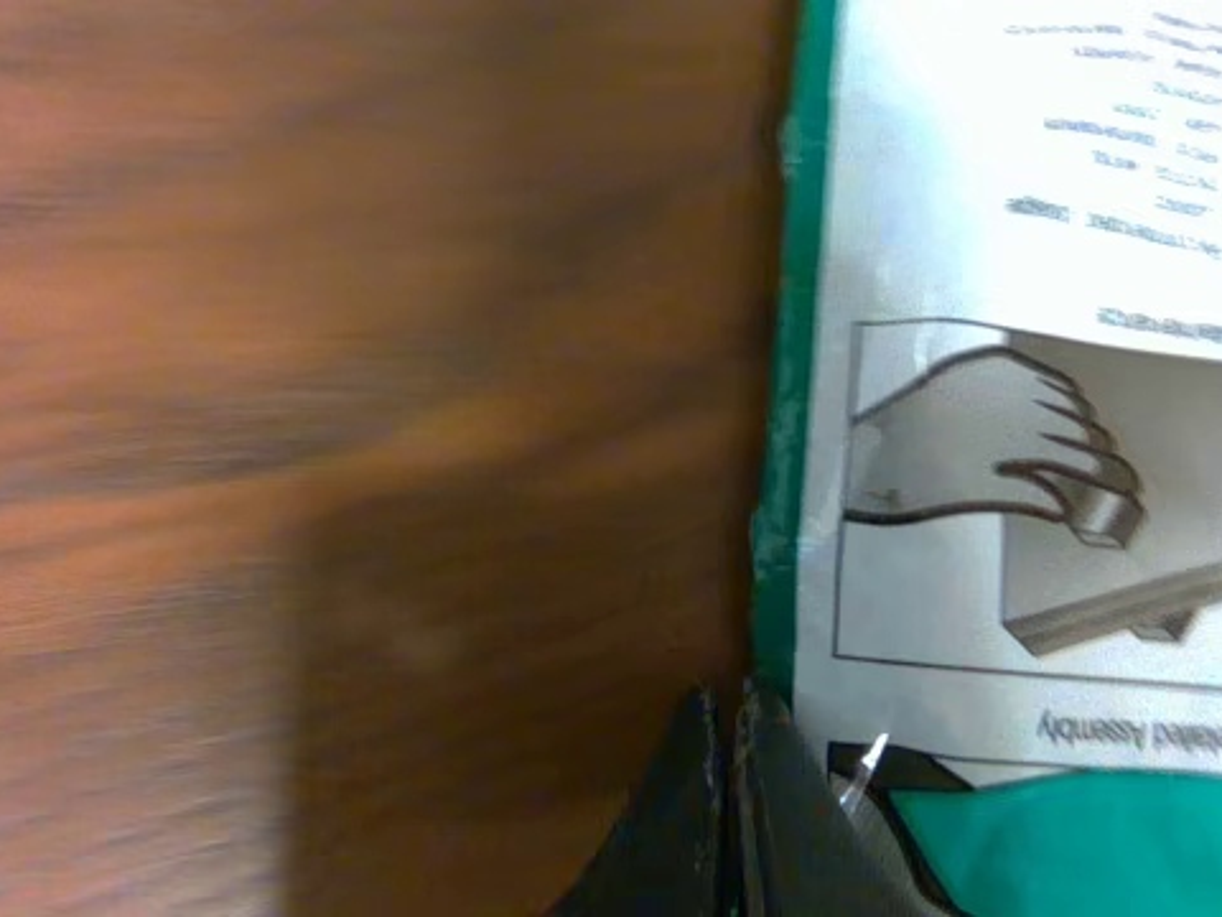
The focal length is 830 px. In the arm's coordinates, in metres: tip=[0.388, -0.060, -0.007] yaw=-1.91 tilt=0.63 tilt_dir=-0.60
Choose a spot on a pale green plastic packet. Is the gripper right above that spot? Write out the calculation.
Pale green plastic packet: at (1144, 520)
Spot straight below the gripper: (706, 755)
Error right in the picture ≈ 0.057 m
Error up in the picture ≈ 0.029 m
Picture right, in the arm's axes = (cos(yaw), sin(yaw)) = (cos(-1.91), sin(-1.91)) = (-0.333, -0.943)
Picture up, in the arm's axes = (-sin(yaw), cos(yaw)) = (0.943, -0.333)
Move = error right × picture right + error up × picture up = 0.057 × (-0.333, -0.943) + 0.029 × (0.943, -0.333) = (0.008, -0.063) m
Target = tip + move = (0.388, -0.060) + (0.008, -0.063) = (0.396, -0.123) m
Length of the move = √(0.008² + (-0.063)²) = 0.064 m
Lined up (within 0.02 m)? 0.064 ≥ 0.02, so no
